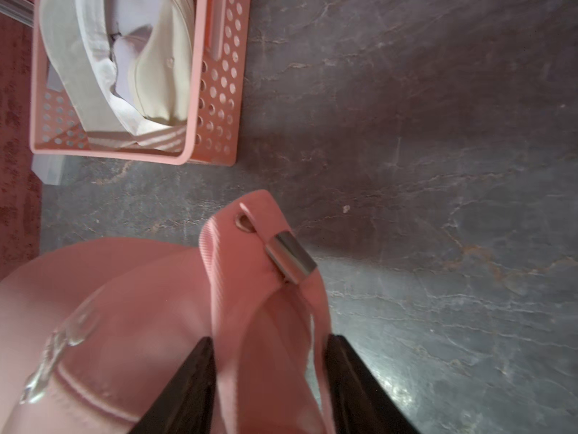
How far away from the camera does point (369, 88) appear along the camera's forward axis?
218 millimetres

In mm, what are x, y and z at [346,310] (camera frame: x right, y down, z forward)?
(52, 81, 233)

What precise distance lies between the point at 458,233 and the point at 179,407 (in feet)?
0.693

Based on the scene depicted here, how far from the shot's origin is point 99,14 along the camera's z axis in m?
0.264

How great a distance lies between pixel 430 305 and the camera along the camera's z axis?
206 mm

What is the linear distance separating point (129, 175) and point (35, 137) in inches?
5.44

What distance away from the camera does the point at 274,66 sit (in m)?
0.255

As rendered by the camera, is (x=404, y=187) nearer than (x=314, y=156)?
Yes

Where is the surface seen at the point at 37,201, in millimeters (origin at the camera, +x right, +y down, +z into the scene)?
(-621, -35, 547)

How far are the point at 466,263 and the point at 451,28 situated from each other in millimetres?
167

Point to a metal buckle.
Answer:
(291, 259)

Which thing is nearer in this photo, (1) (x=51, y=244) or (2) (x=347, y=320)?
(2) (x=347, y=320)

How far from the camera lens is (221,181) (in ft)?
0.944

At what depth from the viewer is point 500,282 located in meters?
0.188

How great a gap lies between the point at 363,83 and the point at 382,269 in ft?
0.504

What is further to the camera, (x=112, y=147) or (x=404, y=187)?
(x=112, y=147)

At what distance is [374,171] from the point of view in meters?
0.219

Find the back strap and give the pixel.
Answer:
(226, 300)

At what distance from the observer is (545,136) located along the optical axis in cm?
17.6
